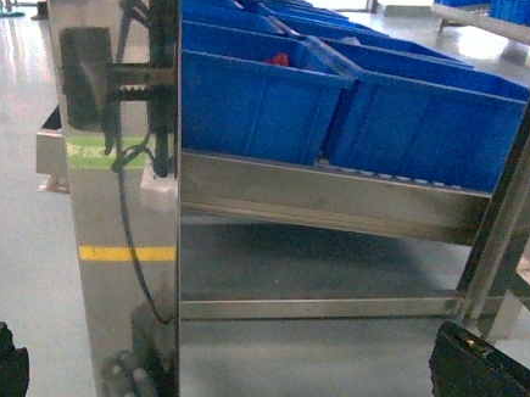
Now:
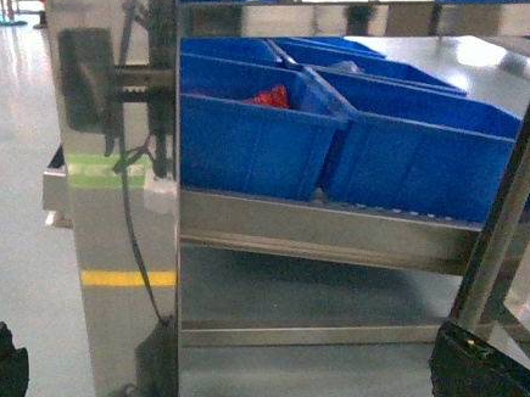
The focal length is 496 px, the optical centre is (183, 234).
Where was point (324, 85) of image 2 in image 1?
[328, 50]
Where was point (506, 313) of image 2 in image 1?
[518, 281]
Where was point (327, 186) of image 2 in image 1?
[331, 152]
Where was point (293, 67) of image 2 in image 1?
[295, 37]
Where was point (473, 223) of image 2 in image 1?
[482, 191]
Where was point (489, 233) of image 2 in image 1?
[500, 198]
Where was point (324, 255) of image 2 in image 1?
[329, 223]
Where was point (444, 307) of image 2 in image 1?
[452, 279]
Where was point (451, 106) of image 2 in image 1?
[459, 76]
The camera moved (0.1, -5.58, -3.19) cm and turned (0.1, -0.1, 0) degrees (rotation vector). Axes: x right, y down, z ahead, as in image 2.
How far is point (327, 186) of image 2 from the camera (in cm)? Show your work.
Same point in image 1: (331, 152)
Lens distortion: small
Corrected for the turn = (331, 152) rotated by (-0.1, 0.1, 0) degrees = (332, 153)
Parallax in y = 153 - 186 = -33 px
Pixels from centre = 153 - 234 = -81 px
Depth = (focal length * move down - pixels from centre * move ahead) / parallax = (496 * (-5.58) - (-81) * (-3.19)) / (-33) = (-2767.68 - 258.39) / (-33) = -3026.07 / (-33) = 91.7 cm
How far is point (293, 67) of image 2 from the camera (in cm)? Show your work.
Same point in image 1: (295, 37)
Lens distortion: small
Corrected for the turn = (295, 37) rotated by (-0.1, 0.1, 0) degrees = (296, 38)
Parallax in y = 38 - 67 = -29 px
Pixels from centre = 38 - 234 = -196 px
Depth = (focal length * move down - pixels from centre * move ahead) / parallax = (496 * (-5.58) - (-196) * (-3.19)) / (-29) = (-2767.68 - 625.24) / (-29) = -3392.92 / (-29) = 117.0 cm
